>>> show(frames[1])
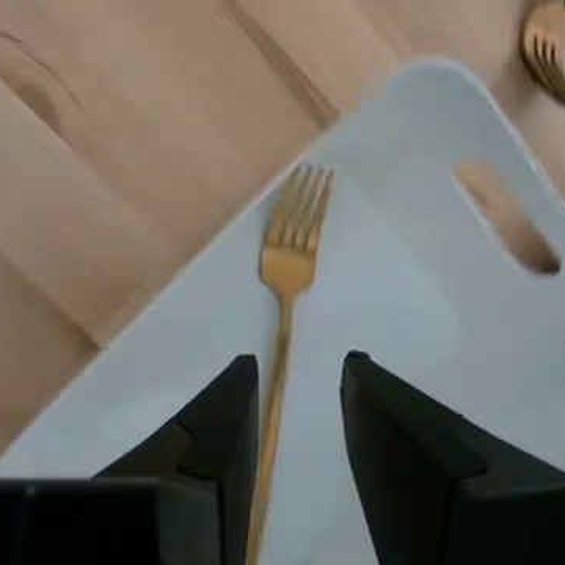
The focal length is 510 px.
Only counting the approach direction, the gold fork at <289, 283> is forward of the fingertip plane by 4.1 inches.
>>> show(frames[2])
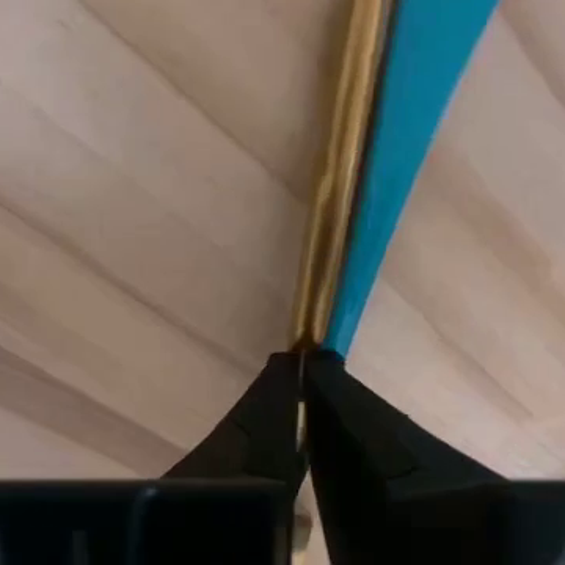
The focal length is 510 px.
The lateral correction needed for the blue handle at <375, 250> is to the right.
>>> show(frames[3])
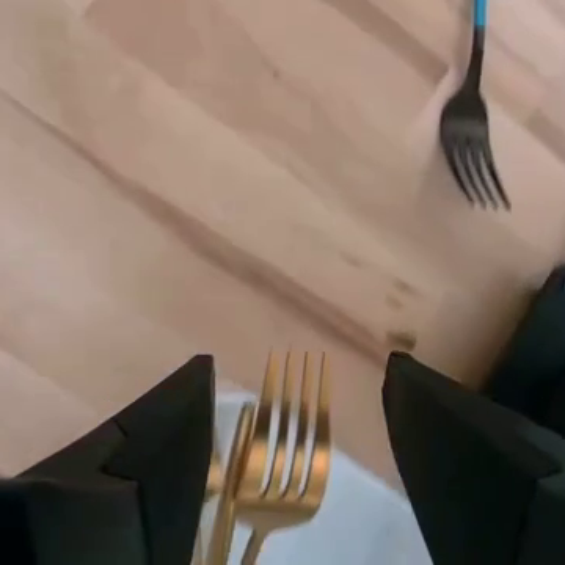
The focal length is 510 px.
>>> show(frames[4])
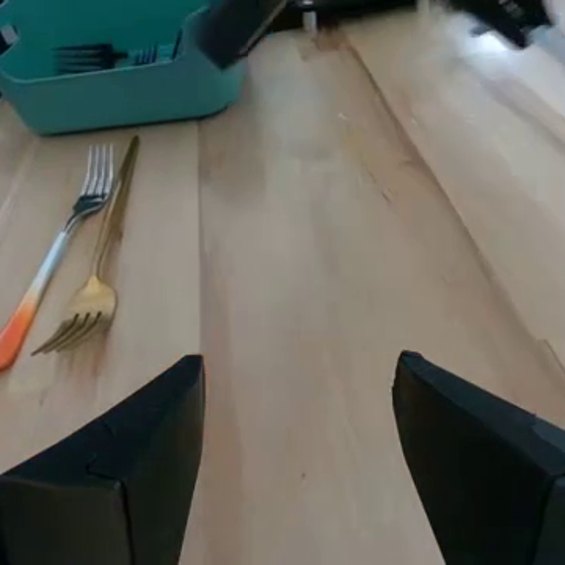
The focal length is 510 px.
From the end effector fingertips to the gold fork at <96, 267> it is 7.9 inches.
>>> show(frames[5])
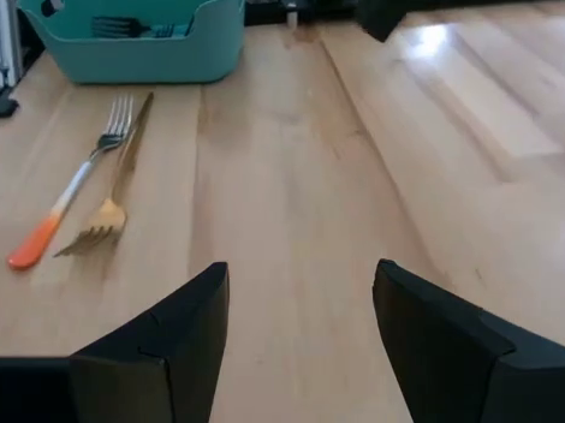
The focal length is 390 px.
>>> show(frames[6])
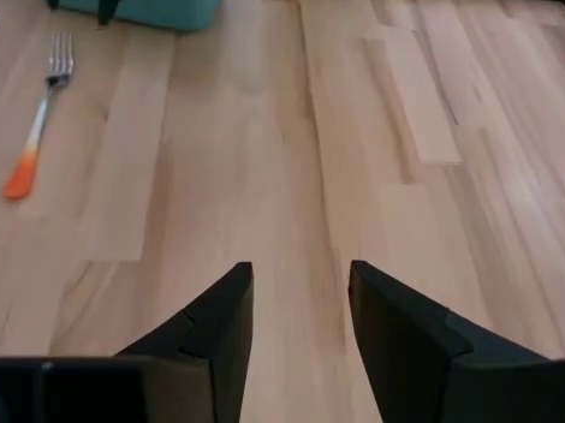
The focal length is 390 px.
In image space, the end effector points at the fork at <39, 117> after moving up.
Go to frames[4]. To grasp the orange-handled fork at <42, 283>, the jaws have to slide left.
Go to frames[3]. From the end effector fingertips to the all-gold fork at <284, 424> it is 2.2 inches.
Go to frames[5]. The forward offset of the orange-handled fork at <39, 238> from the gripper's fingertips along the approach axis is 5.0 inches.
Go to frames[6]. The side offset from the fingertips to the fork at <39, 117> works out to 8.0 inches to the left.
